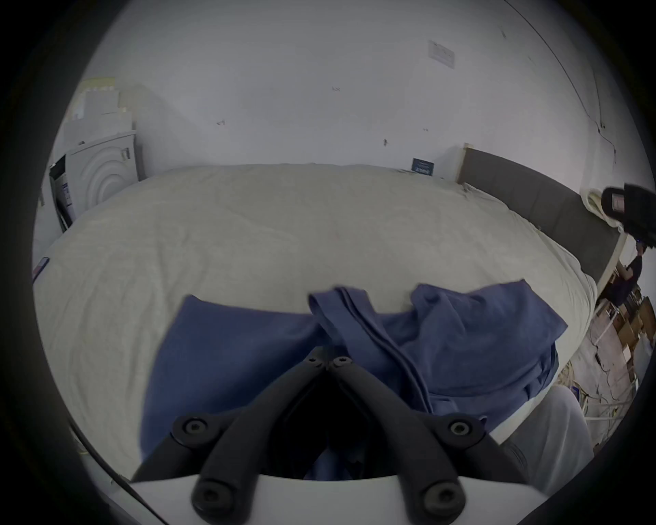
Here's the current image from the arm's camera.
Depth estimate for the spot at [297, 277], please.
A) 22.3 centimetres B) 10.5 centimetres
A

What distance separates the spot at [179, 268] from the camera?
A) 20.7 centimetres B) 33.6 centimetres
A

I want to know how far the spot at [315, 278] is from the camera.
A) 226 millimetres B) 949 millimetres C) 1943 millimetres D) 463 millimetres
A

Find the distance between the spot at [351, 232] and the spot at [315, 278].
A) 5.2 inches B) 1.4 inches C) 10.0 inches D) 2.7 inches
A

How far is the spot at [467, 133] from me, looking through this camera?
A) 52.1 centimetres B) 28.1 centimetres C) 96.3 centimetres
C

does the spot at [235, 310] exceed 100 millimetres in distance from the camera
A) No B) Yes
B

